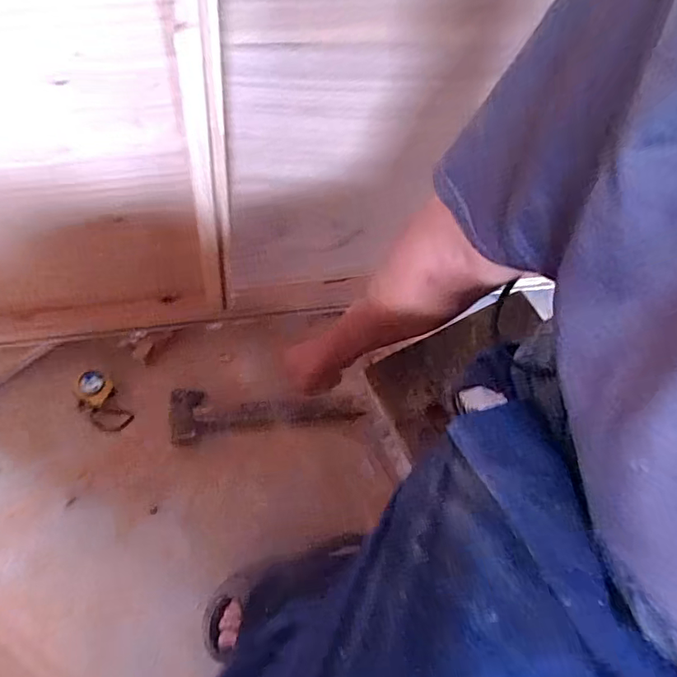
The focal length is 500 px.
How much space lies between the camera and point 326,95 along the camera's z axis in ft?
1.863

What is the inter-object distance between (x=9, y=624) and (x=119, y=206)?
0.574 meters

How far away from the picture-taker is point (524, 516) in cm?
31.6

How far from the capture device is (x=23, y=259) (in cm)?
63.6

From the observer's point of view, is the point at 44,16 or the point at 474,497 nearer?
the point at 474,497

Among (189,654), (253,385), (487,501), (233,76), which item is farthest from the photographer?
(253,385)

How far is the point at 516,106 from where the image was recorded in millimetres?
274

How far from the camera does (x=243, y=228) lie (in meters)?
0.692

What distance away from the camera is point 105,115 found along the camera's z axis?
0.515m

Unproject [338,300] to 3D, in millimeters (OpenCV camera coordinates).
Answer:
(-8, -60, 855)

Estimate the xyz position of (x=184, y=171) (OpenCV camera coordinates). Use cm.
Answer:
(-18.9, -19.5, 59.8)

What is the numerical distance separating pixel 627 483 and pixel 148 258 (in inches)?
24.90

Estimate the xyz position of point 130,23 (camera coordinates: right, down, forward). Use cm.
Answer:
(-19.0, -27.8, 45.4)

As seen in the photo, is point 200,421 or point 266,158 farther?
point 200,421

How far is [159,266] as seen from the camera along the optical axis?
0.713 metres

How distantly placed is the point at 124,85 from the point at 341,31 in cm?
21.8

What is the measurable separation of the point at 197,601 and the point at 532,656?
568mm

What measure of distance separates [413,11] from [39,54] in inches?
13.81

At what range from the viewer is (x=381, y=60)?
0.553 metres

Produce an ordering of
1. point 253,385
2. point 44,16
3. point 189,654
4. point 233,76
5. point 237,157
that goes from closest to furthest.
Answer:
point 44,16, point 233,76, point 237,157, point 189,654, point 253,385

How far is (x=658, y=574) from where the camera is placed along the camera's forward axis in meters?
0.270

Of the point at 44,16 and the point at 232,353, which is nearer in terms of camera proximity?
the point at 44,16

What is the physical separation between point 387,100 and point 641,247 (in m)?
0.440
